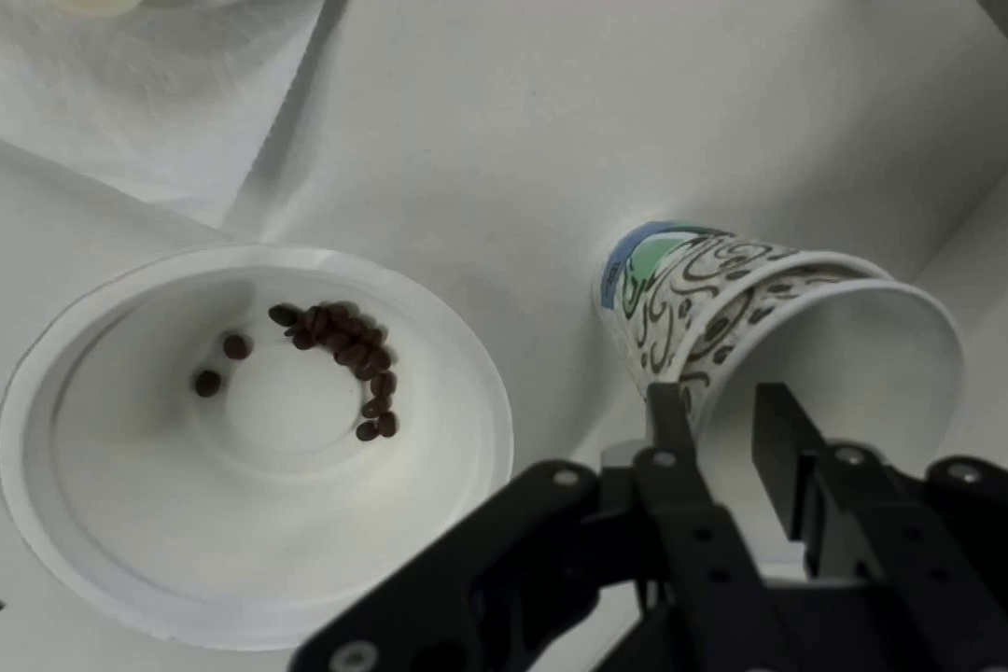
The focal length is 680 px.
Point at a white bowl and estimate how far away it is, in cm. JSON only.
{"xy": [446, 374], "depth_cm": 26.4}
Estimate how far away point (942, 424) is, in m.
0.205
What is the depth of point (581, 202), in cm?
28.0
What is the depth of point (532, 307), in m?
0.293
